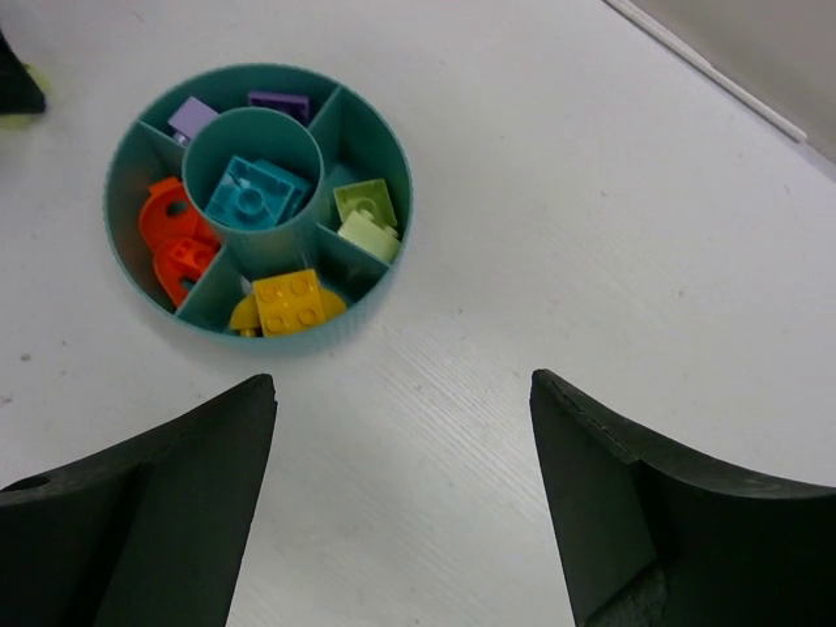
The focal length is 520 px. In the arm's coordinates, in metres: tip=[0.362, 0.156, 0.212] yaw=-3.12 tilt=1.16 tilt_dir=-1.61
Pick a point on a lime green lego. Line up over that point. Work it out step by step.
Lime green lego: pixel (361, 231)
Where the gripper would land: (374, 430)
Offset right in the picture ≈ -0.012 m
Offset up in the picture ≈ 0.094 m
Picture right, in the arm's axes = (cos(yaw), sin(yaw)) = (cos(-3.12), sin(-3.12)) = (-1.000, -0.022)
Picture up, in the arm's axes = (-sin(yaw), cos(yaw)) = (0.022, -1.000)
Move = offset right × picture right + offset up × picture up = -0.012 × (-1.000, -0.022) + 0.094 × (0.022, -1.000) = (0.014, -0.094) m
Target = tip + move = (0.362, 0.156) + (0.014, -0.094) = (0.376, 0.062) m
Length of the move = √(0.014² + (-0.094)²) = 0.095 m
Lined up already (within 0.02 m)? 0.095 ≥ 0.02, so no
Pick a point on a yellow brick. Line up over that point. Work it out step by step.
Yellow brick: pixel (289, 299)
Where the gripper would land: (374, 430)
Offset right in the picture ≈ -0.047 m
Offset up in the picture ≈ 0.058 m
Picture right, in the arm's axes = (cos(yaw), sin(yaw)) = (cos(-3.12), sin(-3.12)) = (-1.000, -0.022)
Picture up, in the arm's axes = (-sin(yaw), cos(yaw)) = (0.022, -1.000)
Move = offset right × picture right + offset up × picture up = -0.047 × (-1.000, -0.022) + 0.058 × (0.022, -1.000) = (0.048, -0.057) m
Target = tip + move = (0.362, 0.156) + (0.048, -0.057) = (0.410, 0.099) m
Length of the move = √(0.048² + (-0.057)²) = 0.075 m
Lined up already (within 0.02 m)? 0.075 ≥ 0.02, so no
